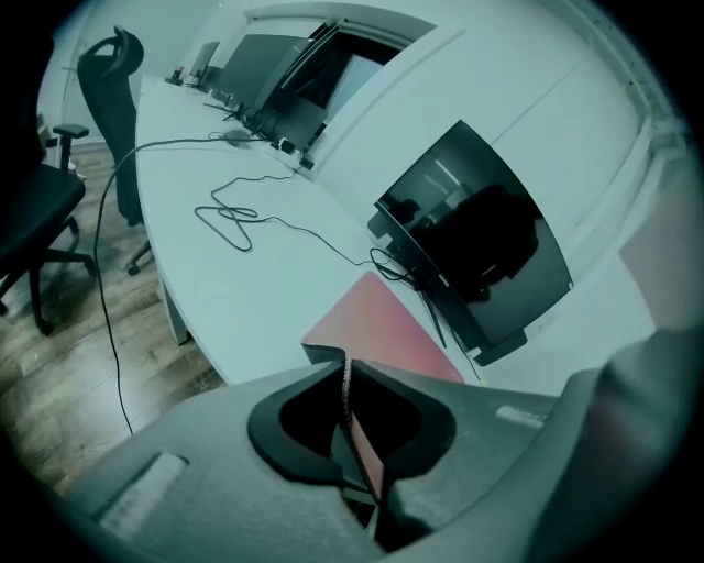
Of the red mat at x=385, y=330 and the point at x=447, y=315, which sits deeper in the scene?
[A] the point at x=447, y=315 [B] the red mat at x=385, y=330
A
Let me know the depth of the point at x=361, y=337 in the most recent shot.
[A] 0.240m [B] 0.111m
A
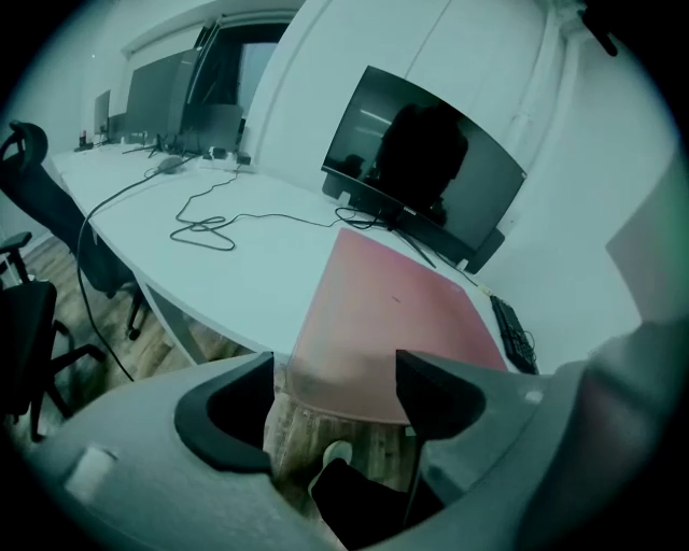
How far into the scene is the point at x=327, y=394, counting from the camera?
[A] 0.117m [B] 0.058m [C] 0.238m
A
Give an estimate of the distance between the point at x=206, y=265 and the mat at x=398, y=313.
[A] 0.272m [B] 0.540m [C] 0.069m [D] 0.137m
A
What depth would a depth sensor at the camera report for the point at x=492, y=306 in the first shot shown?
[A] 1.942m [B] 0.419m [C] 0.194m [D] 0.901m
B
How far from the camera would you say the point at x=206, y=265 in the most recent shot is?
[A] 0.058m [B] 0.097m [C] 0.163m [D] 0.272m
C
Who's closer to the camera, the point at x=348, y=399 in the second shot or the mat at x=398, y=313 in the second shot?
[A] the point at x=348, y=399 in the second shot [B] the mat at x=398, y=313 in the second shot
A
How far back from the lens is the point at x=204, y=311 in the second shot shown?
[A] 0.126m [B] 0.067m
A
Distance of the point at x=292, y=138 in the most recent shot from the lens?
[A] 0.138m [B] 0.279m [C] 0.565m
C
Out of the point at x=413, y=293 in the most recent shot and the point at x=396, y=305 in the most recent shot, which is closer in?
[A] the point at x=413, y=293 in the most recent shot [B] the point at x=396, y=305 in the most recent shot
B
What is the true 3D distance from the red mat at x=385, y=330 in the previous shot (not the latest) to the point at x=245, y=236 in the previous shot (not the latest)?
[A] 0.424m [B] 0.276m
B
